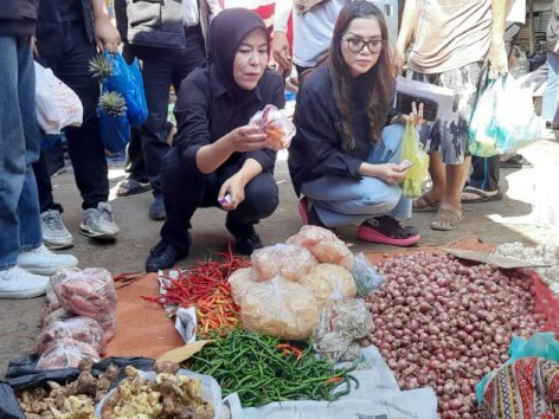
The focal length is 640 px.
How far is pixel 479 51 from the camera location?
4.07 meters

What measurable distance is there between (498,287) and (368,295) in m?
0.55

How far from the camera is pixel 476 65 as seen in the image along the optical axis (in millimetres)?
4100

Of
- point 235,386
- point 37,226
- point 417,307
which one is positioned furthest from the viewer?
point 37,226

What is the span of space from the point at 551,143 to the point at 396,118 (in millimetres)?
4432

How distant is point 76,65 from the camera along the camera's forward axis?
3806 millimetres

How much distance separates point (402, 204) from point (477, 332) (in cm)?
156

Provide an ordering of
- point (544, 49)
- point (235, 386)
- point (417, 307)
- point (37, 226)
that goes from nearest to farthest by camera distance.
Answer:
point (235, 386), point (417, 307), point (37, 226), point (544, 49)

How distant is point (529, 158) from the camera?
262 inches

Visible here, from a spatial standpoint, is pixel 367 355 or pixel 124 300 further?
pixel 124 300

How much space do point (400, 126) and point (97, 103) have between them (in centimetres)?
181

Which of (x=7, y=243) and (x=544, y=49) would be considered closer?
(x=7, y=243)

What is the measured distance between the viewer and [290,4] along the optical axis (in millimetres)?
4235

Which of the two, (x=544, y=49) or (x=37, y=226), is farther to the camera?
(x=544, y=49)

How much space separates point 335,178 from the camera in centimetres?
367

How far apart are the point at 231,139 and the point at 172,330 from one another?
0.87 meters

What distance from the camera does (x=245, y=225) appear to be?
3672 millimetres

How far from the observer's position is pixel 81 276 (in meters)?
2.60

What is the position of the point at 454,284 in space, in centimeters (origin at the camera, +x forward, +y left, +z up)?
(270, -74, -32)

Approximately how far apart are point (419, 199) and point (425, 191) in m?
0.45

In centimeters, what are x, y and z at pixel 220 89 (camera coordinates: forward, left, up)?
(333, 30, 62)

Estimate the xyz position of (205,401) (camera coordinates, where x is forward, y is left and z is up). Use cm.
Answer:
(193, 22, -57)

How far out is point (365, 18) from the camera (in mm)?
3411
